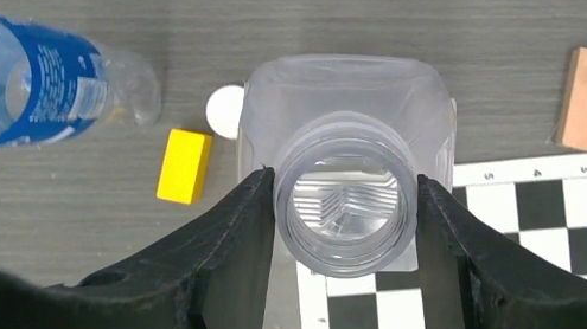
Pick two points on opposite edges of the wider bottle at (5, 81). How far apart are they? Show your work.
Actual size: about 5.7 cm
Edges: (5, 18), (5, 144)
Size in pixels = 144 - 18 = 126 px
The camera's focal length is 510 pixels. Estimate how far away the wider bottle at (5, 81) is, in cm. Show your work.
Distance = focal length * actual size / size in pixels = 510 * 5.7 / 126 = 23.1 cm
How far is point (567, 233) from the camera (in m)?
0.388
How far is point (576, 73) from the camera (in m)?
0.381
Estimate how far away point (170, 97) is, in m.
0.390
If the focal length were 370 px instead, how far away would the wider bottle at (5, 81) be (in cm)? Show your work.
Distance = focal length * actual size / size in pixels = 370 * 5.7 / 126 = 16.7 cm
